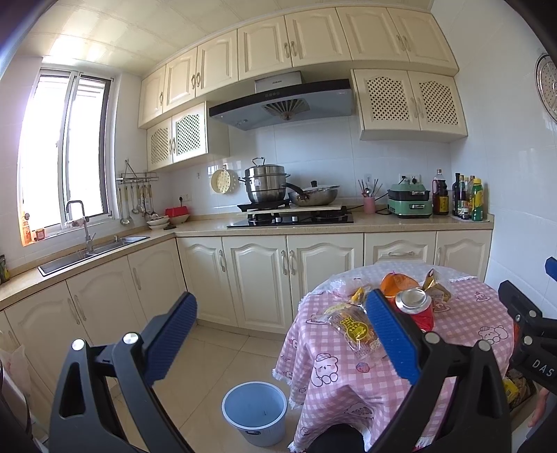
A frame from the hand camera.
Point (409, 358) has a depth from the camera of 6.8 cm.
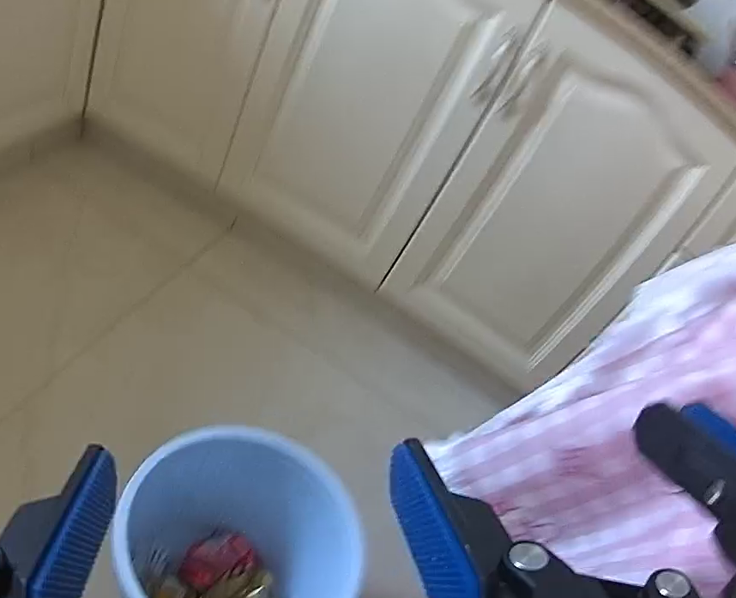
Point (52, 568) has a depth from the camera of 6.5 cm.
